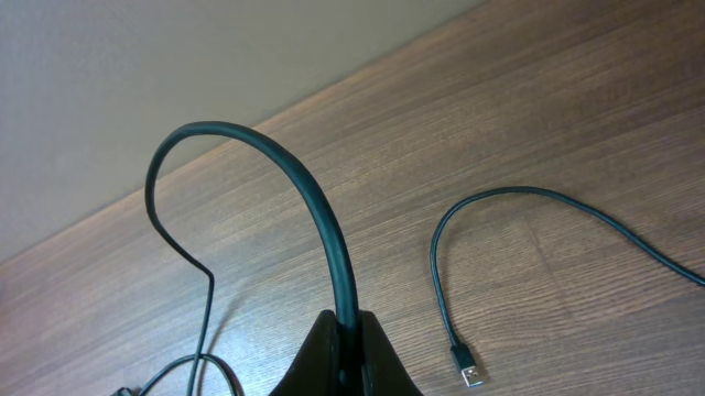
How far is the surface at <584, 260> from where the picture was taken?
Options: 11.5 inches | 19.8 inches

11.5 inches

i need the depth for the surface at <554, 156>
Options: 28.6 inches | 13.3 inches | 6.2 inches

13.3 inches

Checking: how far is the surface at <567, 298> from my camera right now?
Options: 11.2 inches | 18.1 inches | 29.2 inches | 6.9 inches

11.2 inches

Taking depth into account, what's the distance between the surface at <177, 337> and the surface at <679, 314>?
Options: 158.7 inches | 18.8 inches | 38.3 inches | 78.0 inches

18.8 inches

Which is more close to camera, the surface at <679, 314> or the surface at <177, 337>?
Options: the surface at <679, 314> | the surface at <177, 337>

the surface at <679, 314>

What's the depth of the surface at <535, 290> in this frame?
Options: 19.6 inches | 11.6 inches

11.6 inches

